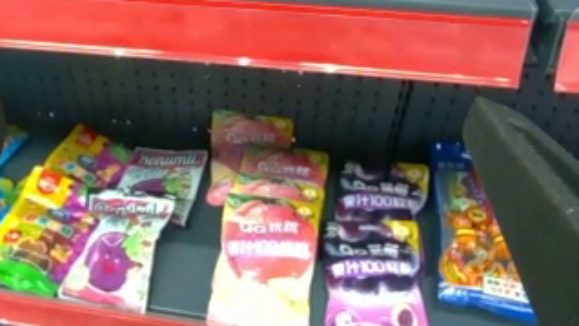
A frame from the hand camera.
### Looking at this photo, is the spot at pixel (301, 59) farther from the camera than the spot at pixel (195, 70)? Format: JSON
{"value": false}

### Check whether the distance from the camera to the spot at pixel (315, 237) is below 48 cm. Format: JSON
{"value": false}

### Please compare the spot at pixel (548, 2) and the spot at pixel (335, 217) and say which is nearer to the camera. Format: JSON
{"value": "spot at pixel (548, 2)"}

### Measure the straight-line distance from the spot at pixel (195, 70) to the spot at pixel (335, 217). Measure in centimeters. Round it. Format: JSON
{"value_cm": 26}

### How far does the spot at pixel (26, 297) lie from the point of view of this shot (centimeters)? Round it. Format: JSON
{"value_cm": 64}

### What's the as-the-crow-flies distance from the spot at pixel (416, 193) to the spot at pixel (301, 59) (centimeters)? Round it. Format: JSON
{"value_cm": 44}

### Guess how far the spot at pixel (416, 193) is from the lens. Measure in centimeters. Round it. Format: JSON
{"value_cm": 77}

